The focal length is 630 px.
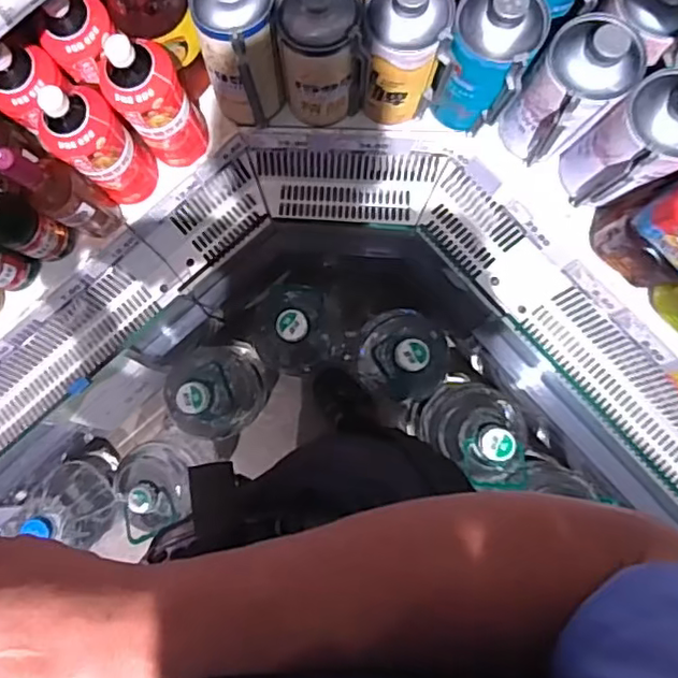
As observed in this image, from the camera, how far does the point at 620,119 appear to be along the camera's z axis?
76.2 centimetres

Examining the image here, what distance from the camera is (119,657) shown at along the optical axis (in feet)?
0.824

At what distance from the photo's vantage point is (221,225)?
3.399 ft

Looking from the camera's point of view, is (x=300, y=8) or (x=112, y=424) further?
(x=112, y=424)

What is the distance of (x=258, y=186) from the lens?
103.2 centimetres

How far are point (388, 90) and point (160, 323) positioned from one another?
1.629 ft

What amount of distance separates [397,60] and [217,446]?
0.849 meters

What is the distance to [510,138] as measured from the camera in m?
0.955

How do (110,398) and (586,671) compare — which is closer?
(586,671)

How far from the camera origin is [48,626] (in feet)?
0.811

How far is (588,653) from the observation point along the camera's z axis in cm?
27.8

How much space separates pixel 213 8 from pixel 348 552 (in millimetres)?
672

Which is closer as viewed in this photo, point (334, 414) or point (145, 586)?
point (145, 586)

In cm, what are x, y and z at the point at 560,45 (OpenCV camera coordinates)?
(25.2, -34.5, 75.0)

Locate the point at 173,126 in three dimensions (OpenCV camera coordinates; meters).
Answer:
(-0.226, -0.289, 0.809)

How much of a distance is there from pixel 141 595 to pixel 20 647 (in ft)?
0.157

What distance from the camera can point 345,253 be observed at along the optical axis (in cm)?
131.2

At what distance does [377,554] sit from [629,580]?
0.101m

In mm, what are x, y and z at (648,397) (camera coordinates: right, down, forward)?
(448, 79, 1026)

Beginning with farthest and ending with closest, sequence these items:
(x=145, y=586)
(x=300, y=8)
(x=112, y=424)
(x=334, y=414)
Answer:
(x=334, y=414)
(x=112, y=424)
(x=300, y=8)
(x=145, y=586)

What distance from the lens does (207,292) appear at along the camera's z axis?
3.318 feet

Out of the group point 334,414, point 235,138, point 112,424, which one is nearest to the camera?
point 235,138

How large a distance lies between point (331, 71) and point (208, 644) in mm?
718
